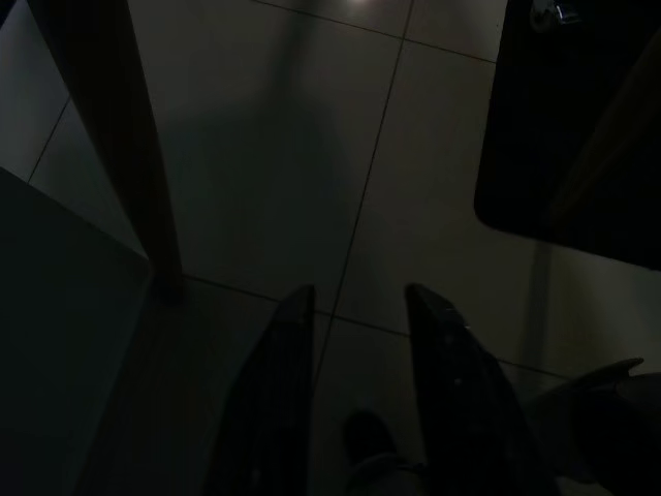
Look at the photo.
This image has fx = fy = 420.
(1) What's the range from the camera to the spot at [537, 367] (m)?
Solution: About 0.649 metres
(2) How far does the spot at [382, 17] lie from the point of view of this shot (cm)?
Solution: About 81.0 centimetres
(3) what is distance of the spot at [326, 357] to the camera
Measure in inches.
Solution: About 24.8 inches
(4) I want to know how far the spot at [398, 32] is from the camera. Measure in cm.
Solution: About 80.3 centimetres
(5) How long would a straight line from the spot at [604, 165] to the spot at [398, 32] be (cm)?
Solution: About 47.1 centimetres
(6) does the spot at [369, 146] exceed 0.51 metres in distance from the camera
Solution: Yep
